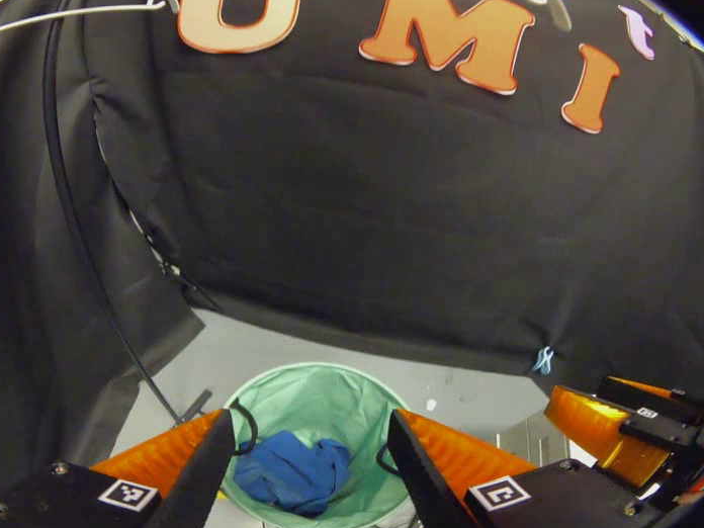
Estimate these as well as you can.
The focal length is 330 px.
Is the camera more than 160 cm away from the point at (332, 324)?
No.
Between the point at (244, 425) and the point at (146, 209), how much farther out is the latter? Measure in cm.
34.4
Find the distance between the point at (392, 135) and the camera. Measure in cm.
66.6
